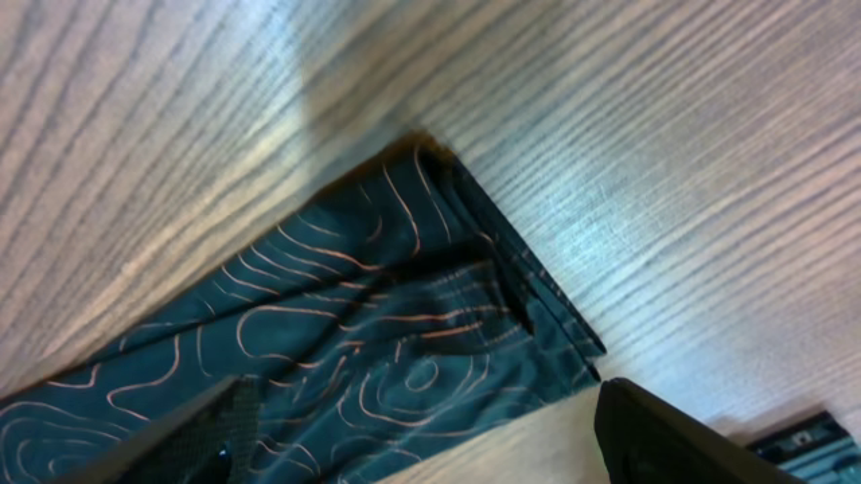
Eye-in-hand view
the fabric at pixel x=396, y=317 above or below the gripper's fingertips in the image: above
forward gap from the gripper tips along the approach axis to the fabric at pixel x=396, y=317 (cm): 9.3
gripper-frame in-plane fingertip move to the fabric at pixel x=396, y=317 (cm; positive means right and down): [-1.4, 4.3]
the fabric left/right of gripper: left
